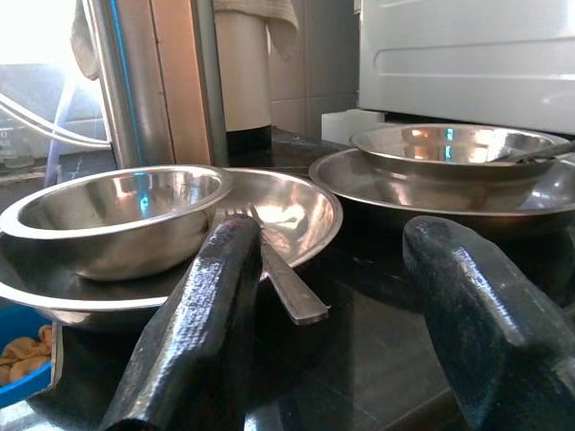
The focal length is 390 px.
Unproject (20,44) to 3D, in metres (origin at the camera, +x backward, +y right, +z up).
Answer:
(-0.484, -0.338, 0.217)

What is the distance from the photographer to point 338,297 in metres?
0.199

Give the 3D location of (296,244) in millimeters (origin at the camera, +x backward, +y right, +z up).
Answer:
(-232, 6, -18)

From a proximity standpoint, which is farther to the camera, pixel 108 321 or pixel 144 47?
pixel 144 47

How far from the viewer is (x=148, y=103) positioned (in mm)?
350

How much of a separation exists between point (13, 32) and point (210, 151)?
333 mm

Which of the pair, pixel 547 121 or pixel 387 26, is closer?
pixel 547 121

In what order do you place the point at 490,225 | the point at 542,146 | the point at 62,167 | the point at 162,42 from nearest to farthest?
1. the point at 490,225
2. the point at 542,146
3. the point at 162,42
4. the point at 62,167

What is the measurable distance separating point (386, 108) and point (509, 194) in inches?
12.78

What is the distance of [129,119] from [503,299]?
1.172ft

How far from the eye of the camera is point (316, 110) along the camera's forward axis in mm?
742

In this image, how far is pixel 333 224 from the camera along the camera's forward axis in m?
0.204

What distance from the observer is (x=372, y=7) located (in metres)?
0.513

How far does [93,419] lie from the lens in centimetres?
13.5

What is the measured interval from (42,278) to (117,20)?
9.35 inches

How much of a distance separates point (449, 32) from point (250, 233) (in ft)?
1.451

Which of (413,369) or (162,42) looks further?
(162,42)

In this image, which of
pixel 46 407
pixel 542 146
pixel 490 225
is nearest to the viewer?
pixel 46 407

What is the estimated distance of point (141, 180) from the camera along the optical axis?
0.261m

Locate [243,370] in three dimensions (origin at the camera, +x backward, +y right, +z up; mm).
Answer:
(-71, -8, -28)

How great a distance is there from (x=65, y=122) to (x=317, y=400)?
19.89 inches

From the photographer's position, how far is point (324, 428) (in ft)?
0.428

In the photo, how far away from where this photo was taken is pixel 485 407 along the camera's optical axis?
0.064 metres
